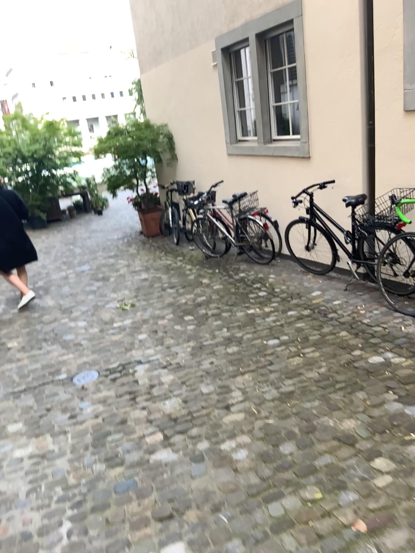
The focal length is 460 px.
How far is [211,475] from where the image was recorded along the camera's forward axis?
2.22 metres

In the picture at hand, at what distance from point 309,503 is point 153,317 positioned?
2.74 m

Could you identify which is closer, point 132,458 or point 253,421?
point 132,458

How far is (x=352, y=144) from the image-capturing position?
14.6 ft

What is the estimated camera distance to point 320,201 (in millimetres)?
4984

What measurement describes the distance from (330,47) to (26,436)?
4.20 metres

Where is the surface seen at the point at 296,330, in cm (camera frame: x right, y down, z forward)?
(73, 49, 376)

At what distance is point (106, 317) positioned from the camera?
464 centimetres

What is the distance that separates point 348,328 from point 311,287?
116 centimetres

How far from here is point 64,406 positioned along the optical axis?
9.89 feet

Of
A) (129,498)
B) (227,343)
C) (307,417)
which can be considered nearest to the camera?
(129,498)

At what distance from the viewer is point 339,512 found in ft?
6.22

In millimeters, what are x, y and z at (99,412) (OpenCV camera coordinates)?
(-669, 888, 2893)

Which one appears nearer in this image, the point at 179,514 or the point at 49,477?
the point at 179,514

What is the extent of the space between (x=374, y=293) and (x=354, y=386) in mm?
1730

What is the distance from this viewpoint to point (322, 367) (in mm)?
3086

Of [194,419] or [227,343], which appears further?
[227,343]

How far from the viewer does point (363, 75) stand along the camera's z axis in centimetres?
411

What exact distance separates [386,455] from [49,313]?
3.80 meters

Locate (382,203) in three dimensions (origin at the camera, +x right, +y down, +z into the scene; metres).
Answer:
(1.61, -0.61, 4.23)

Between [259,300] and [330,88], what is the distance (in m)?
2.19

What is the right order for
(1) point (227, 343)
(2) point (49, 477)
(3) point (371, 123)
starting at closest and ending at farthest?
(2) point (49, 477), (1) point (227, 343), (3) point (371, 123)

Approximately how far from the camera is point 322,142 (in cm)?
485
